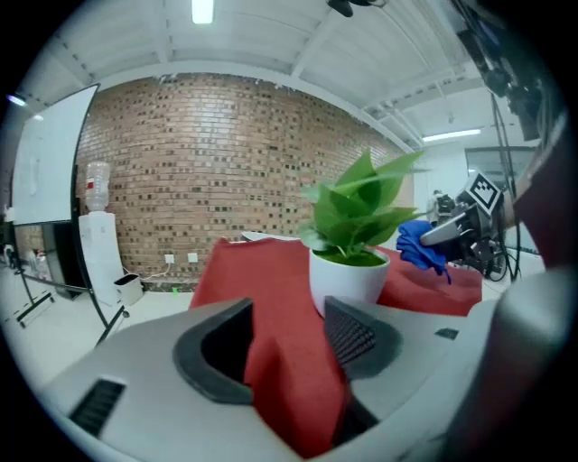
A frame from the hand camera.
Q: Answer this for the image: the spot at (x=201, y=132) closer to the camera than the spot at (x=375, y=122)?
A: Yes.
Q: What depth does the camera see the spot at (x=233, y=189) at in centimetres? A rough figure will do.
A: About 140 cm.
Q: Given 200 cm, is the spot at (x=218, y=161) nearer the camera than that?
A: Yes.
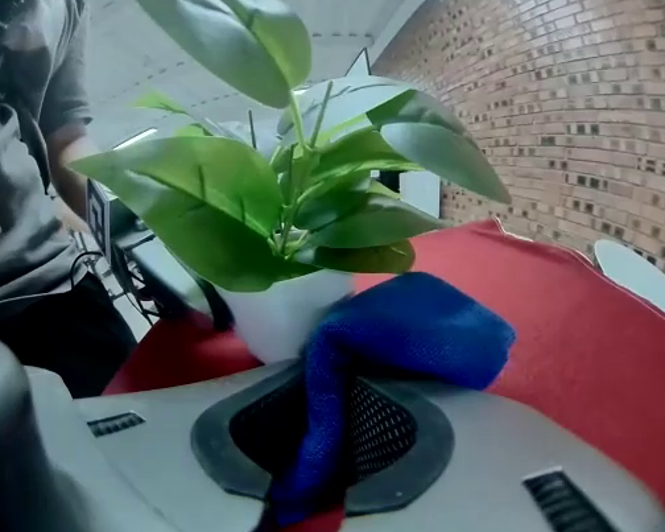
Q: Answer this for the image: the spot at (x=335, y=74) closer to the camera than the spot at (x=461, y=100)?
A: No.
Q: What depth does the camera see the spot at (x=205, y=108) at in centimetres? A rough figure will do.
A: About 346 cm.
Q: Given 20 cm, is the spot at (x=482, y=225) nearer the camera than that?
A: No.
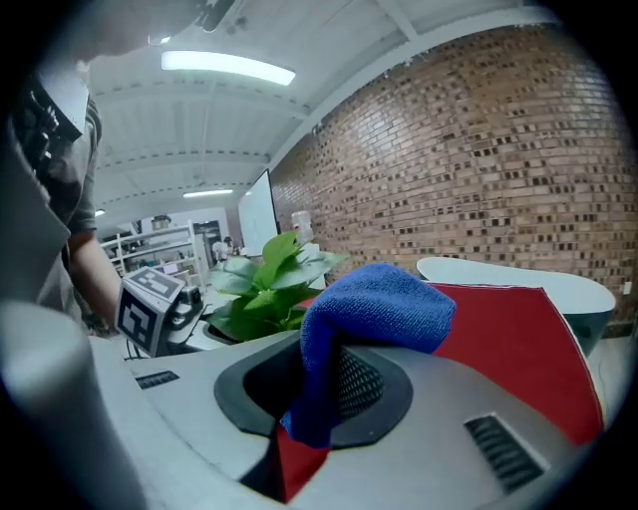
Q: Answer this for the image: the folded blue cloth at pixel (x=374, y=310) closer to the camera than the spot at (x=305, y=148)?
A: Yes.
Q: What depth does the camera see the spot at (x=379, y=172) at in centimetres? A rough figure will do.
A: About 140 cm.
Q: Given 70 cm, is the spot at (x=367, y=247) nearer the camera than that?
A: No.
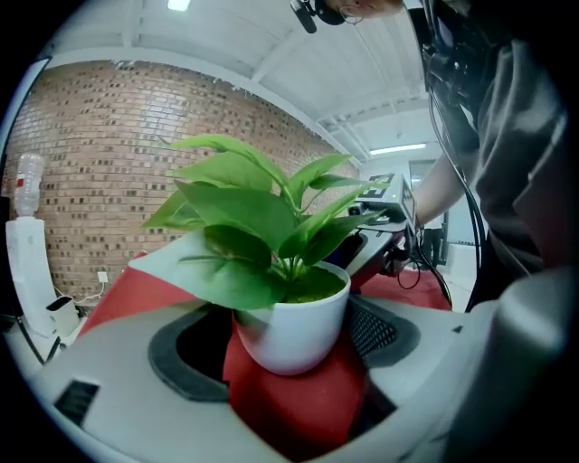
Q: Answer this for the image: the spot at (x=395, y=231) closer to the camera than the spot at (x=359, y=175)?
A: Yes.
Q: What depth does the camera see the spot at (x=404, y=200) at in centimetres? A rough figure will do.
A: About 17 cm.
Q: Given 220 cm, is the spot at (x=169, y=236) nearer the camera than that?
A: Yes.
